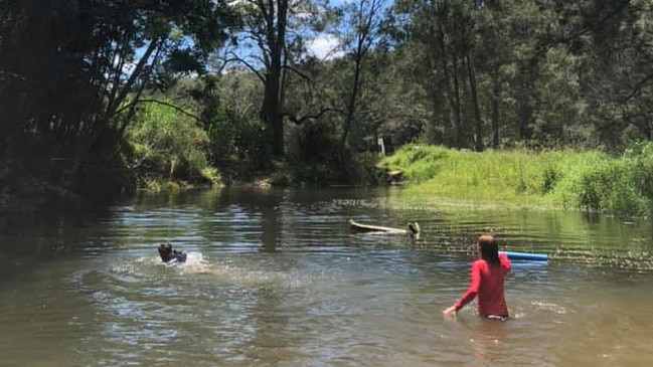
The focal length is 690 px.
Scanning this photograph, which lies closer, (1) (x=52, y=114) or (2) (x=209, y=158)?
(1) (x=52, y=114)

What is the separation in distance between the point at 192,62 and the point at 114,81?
443cm

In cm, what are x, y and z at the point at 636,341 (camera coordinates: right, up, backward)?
(355, -181, -789)

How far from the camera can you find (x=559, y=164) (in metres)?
28.0

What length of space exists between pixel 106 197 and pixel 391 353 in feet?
83.8

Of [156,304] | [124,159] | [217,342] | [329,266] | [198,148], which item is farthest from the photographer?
[198,148]

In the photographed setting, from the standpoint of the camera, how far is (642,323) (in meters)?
8.73

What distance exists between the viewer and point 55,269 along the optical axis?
12375mm

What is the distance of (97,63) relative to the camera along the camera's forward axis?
2562cm

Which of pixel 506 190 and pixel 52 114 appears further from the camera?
pixel 506 190

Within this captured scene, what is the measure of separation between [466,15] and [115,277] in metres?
51.0

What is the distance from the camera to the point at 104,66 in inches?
1036

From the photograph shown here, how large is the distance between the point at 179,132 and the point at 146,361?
34.6 metres

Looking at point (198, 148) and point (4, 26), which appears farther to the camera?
point (198, 148)

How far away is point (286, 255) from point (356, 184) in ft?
112

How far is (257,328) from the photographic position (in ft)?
27.5

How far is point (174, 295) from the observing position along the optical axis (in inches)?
410

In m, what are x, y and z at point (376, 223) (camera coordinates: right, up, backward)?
(1.51, -1.21, -20.69)

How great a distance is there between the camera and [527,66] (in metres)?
20.3

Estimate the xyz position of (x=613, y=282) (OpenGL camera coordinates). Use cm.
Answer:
(472, -162, -1132)

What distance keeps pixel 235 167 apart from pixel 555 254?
33.1m

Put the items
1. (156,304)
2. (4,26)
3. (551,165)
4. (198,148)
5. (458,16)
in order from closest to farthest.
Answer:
(156,304)
(4,26)
(551,165)
(198,148)
(458,16)

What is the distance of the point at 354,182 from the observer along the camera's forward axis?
4894cm
